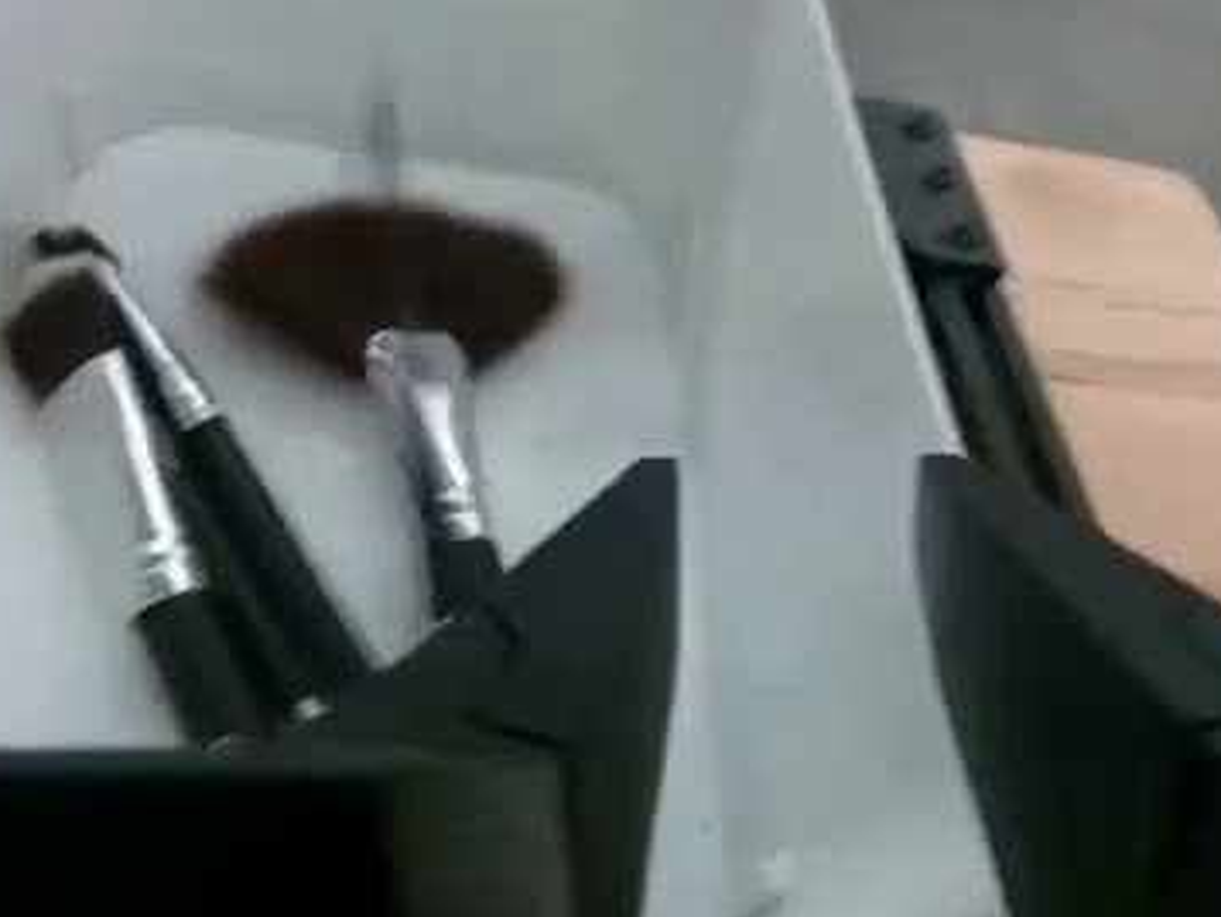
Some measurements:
1. Tell me the distance from the viewpoint to the thin dark brush at (63, 330). Report lengths in inches. A rough figure will do.
about 7 inches
2. In this image, is the thin dark brush at (63, 330) narrower than 0.3 inches? True or false?
false
